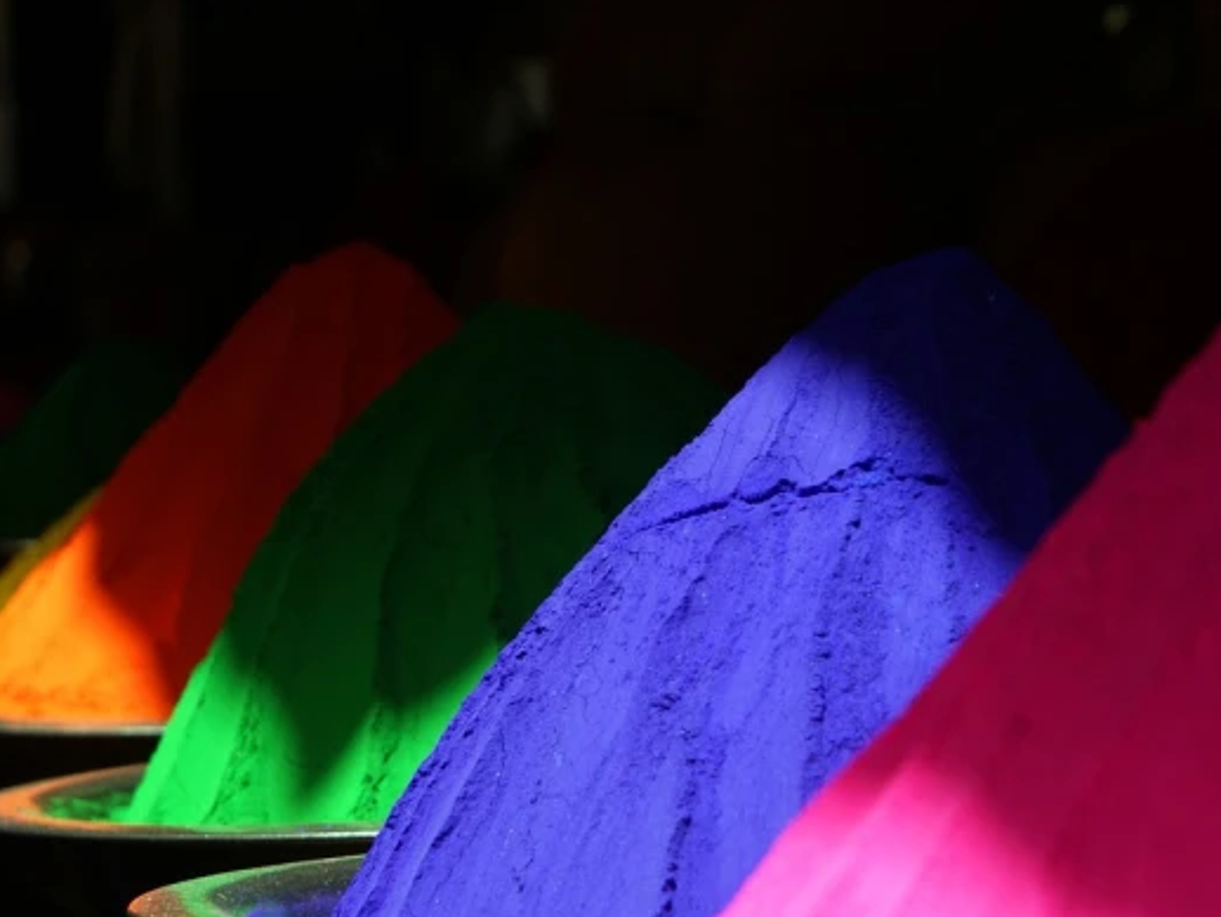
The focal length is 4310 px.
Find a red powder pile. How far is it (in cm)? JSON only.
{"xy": [189, 505], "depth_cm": 134.2}
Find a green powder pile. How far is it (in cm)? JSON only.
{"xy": [413, 566], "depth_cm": 114.6}
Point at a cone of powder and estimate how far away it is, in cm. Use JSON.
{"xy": [746, 621], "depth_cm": 95.8}
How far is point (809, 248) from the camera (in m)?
1.494
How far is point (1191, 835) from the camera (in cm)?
80.6
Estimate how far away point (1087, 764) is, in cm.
82.7
